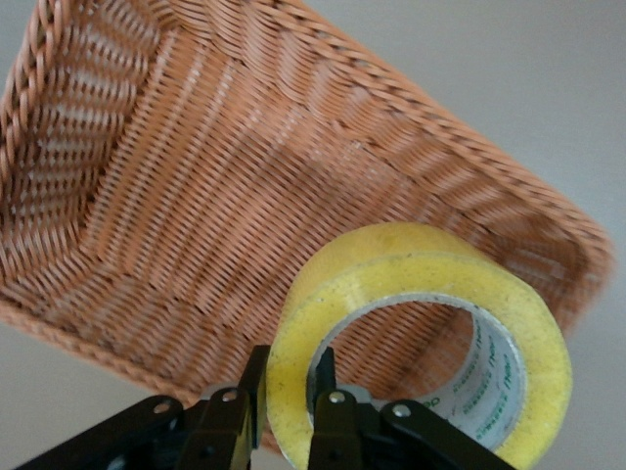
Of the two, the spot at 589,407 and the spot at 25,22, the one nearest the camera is the spot at 25,22.
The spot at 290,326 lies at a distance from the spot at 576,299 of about 19.8 centimetres.
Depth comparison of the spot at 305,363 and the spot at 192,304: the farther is the spot at 192,304.
